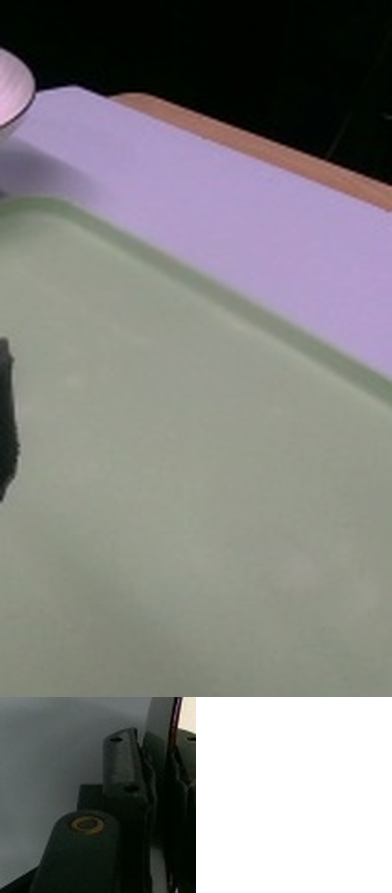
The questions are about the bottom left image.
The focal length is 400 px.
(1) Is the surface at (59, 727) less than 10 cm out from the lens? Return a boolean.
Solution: false
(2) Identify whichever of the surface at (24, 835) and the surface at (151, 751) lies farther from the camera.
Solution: the surface at (24, 835)
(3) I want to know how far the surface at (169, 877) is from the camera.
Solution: around 8.7 cm
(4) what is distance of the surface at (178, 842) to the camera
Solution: around 8.1 cm
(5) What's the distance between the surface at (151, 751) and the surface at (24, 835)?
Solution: around 8.2 cm
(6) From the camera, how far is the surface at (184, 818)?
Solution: around 7.8 cm
